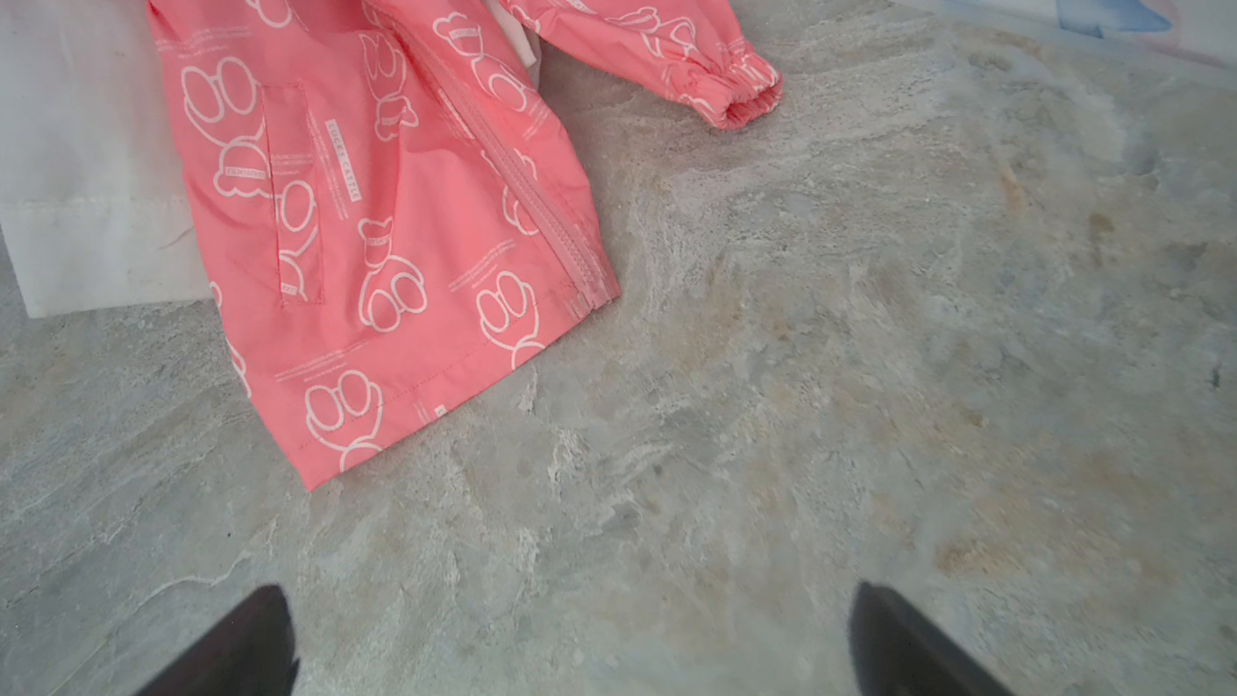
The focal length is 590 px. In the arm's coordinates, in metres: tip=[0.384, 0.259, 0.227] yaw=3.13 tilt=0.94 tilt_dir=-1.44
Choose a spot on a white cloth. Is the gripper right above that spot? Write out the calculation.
White cloth: at (49, 103)
Going straight down, the gripper lands at: (646, 600)
Offset right in the image ≈ -0.276 m
Offset up in the image ≈ 0.211 m
Image right, in the arm's axes = (cos(yaw), sin(yaw)) = (cos(3.13), sin(3.13)) = (-1.000, 0.012)
Image up, in the arm's axes = (-sin(yaw), cos(yaw)) = (-0.012, -1.000)
Move = offset right · image right + offset up · image up = -0.276 · (-1.000, 0.012) + 0.211 · (-0.012, -1.000) = (0.273, -0.214) m
New position = tip + move = (0.384, 0.259) + (0.273, -0.214) = (0.657, 0.045) m
Length of the move = √(0.273² + (-0.214)²) = 0.347 m
Lined up (within 0.02 m)? 0.347 ≥ 0.02, so no
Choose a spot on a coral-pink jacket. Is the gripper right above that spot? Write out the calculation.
Coral-pink jacket: at (360, 121)
Going straight down, the gripper lands at: (646, 600)
Offset right in the image ≈ -0.142 m
Offset up in the image ≈ 0.227 m
Image right, in the arm's axes = (cos(yaw), sin(yaw)) = (cos(3.13), sin(3.13)) = (-1.000, 0.012)
Image up, in the arm's axes = (-sin(yaw), cos(yaw)) = (-0.012, -1.000)
Move = offset right · image right + offset up · image up = -0.142 · (-1.000, 0.012) + 0.227 · (-0.012, -1.000) = (0.139, -0.229) m
New position = tip + move = (0.384, 0.259) + (0.139, -0.229) = (0.523, 0.030) m
Length of the move = √(0.139² + (-0.229)²) = 0.268 m
Lined up (within 0.02 m)? 0.268 ≥ 0.02, so no
